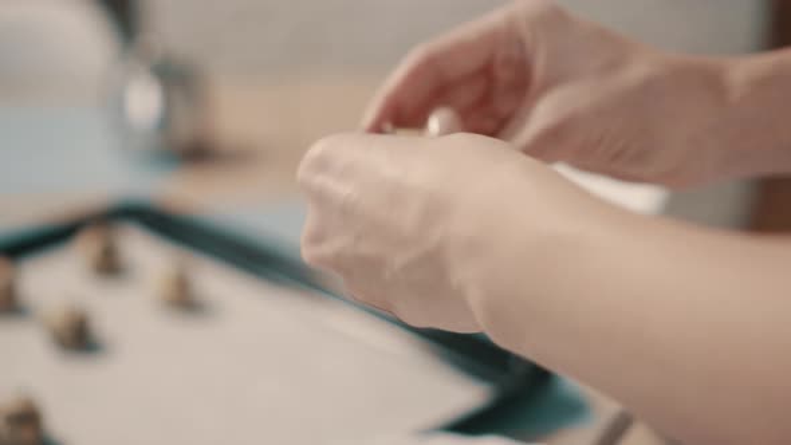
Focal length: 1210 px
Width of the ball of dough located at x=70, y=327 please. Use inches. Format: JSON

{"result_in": 1.3}

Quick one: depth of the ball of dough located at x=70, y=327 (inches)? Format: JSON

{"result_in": 31.9}

